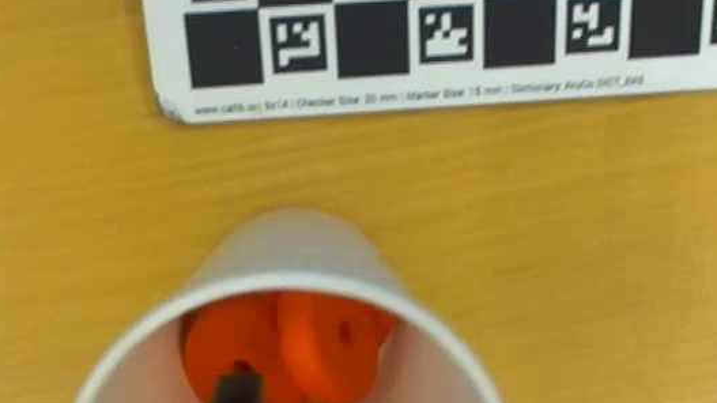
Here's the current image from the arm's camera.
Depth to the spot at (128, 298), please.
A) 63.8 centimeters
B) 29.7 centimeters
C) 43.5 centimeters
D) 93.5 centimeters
B
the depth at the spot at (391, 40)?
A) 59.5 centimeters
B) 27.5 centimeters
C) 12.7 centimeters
B
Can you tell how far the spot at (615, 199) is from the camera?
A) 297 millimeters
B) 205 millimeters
A
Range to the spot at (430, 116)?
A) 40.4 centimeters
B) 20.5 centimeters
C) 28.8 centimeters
C
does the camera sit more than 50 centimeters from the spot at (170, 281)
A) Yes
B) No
B
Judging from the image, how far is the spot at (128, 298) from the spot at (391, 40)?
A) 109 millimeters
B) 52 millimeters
A
